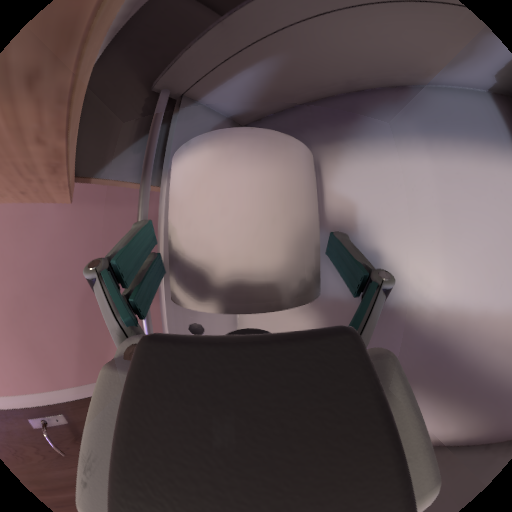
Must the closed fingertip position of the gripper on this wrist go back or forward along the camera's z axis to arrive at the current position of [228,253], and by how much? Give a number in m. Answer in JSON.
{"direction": "back", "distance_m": 0.041}

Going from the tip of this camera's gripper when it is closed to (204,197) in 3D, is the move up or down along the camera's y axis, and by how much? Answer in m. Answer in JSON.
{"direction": "up", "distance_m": 0.021}

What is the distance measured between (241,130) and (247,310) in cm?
9.3

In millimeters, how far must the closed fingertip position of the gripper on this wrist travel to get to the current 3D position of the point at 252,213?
43

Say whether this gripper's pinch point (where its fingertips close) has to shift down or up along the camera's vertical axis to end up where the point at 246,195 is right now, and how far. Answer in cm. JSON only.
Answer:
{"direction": "up", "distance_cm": 2.1}

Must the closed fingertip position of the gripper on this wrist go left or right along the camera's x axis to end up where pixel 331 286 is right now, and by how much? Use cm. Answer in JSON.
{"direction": "right", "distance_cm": 7.4}

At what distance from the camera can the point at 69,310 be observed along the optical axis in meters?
0.345

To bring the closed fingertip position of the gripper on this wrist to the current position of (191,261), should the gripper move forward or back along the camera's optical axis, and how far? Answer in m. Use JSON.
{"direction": "back", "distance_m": 0.035}

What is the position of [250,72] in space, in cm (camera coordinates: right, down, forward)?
(-0.5, -16.2, 12.0)

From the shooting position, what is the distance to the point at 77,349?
1.128 feet

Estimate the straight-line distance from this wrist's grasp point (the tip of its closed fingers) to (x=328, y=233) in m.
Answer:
0.077

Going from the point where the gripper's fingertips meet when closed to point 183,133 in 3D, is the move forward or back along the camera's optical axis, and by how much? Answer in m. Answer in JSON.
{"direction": "forward", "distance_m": 0.023}

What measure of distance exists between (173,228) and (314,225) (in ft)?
0.273

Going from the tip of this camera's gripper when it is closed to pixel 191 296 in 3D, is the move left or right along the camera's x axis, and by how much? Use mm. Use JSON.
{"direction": "left", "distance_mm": 25}

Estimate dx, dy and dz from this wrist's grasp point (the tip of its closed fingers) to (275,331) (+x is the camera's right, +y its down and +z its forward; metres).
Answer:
(0.029, 0.088, 0.065)

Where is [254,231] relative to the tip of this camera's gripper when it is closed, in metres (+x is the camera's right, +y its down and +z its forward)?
(0.008, -0.003, -0.041)

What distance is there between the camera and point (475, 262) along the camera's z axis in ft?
0.262

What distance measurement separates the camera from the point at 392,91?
104 mm

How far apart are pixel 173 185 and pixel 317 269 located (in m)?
0.103

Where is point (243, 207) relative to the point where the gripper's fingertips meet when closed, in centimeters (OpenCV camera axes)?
(0.3, -1.5, -4.2)
